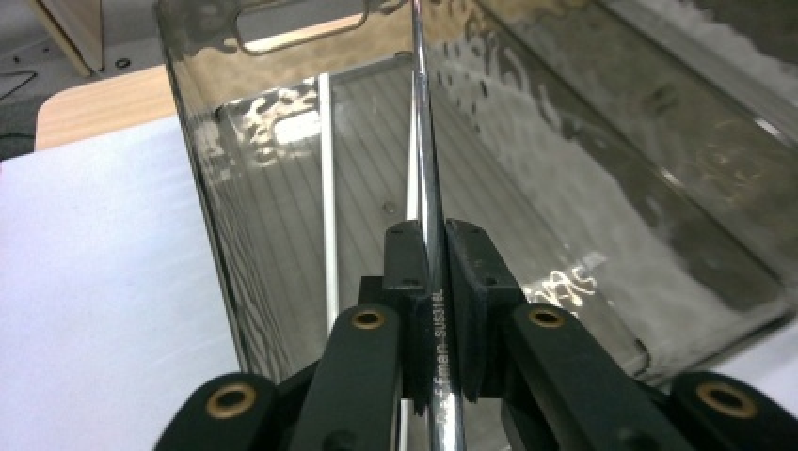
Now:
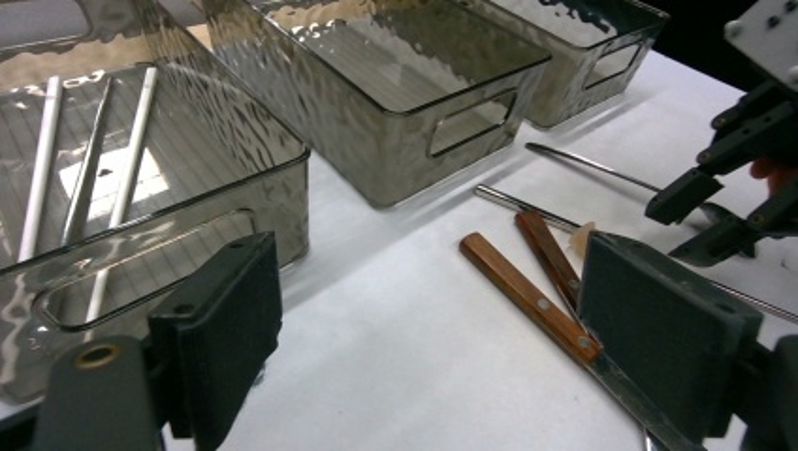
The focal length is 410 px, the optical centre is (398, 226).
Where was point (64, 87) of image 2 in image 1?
[331, 83]
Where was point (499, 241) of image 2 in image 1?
out of view
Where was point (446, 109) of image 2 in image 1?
out of view
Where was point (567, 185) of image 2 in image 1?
out of view
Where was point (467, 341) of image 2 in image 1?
out of view
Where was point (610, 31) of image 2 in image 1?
out of view
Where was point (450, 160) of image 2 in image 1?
out of view
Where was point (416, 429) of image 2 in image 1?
out of view
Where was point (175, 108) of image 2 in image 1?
[450, 118]
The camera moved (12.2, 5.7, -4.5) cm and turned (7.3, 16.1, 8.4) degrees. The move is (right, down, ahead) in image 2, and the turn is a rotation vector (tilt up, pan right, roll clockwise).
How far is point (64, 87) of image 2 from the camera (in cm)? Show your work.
Same point in image 1: (331, 83)
Lens distortion: small
Without the rotation = (331, 83) rotated by (-7.3, -16.1, -8.4) degrees = (190, 149)
Parallax in x = 190 − 64 = 126 px
Pixels from centre = 190 − 398 = -208 px
Depth = (focal length × move right − pixels from centre × move ahead) / parallax = (410 × 12.2 − (-208) × (-4.5)) / 126 = (5002 − 936) / 126 = 4066 / 126 = 32.3 cm
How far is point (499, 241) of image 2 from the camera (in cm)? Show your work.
Same point in image 1: out of view, so can't triangulate
Depth ≈ 27.0 cm
